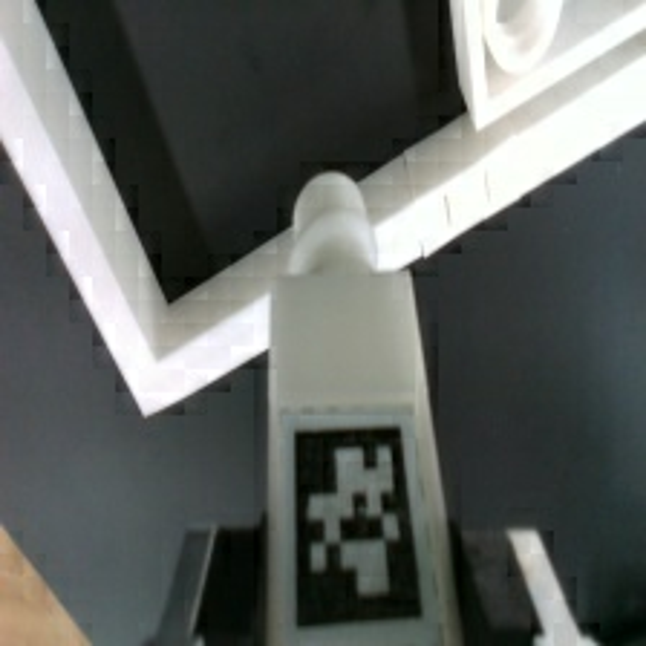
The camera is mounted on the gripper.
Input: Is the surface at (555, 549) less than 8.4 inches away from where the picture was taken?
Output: no
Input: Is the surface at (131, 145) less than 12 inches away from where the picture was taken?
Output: yes
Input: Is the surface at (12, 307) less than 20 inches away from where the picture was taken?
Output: yes
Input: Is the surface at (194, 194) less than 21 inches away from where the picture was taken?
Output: yes
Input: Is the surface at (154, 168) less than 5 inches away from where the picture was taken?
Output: no
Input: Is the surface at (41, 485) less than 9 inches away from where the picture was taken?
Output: no
